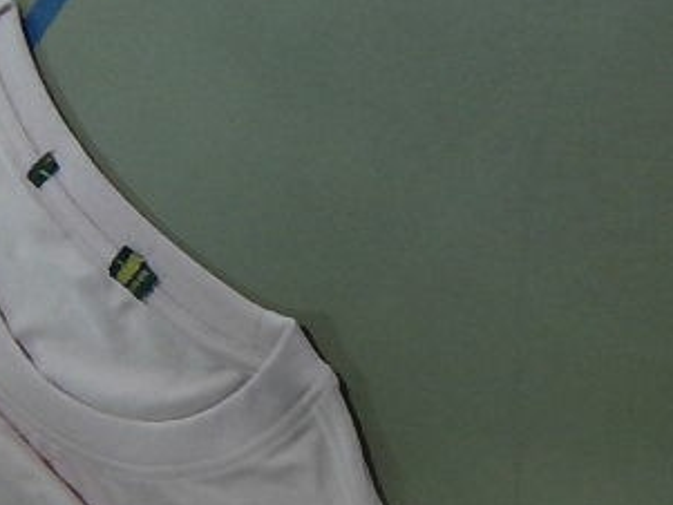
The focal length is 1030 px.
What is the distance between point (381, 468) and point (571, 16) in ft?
0.507

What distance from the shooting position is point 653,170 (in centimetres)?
28.7

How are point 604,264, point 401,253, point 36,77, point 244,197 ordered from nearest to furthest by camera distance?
point 604,264 < point 401,253 < point 244,197 < point 36,77

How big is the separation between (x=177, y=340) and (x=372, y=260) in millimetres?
79

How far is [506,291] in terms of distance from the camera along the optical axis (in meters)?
0.311

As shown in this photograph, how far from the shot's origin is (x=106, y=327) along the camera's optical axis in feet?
1.240

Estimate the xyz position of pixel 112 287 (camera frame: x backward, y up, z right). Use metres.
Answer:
(-0.375, -0.012, -0.077)

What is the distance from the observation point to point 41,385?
393mm

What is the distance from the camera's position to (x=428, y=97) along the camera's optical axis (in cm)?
31.5

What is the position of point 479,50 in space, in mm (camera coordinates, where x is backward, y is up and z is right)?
(-306, 61, 43)

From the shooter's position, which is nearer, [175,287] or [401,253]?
[401,253]

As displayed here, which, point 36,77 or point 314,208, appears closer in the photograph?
point 314,208

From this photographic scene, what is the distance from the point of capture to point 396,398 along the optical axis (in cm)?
33.1

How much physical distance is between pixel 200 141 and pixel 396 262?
0.080 meters

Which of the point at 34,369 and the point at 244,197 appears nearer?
the point at 244,197

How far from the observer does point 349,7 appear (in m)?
0.323

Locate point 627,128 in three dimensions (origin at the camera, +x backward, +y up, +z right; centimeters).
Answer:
(-28.9, 3.6, 8.3)

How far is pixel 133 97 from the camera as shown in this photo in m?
0.362

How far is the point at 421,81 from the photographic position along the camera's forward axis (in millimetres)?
315

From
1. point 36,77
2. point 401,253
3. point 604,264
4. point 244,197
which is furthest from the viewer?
point 36,77

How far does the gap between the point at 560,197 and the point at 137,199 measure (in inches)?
5.86

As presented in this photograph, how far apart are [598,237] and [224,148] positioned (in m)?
0.128

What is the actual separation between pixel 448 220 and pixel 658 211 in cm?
6.5
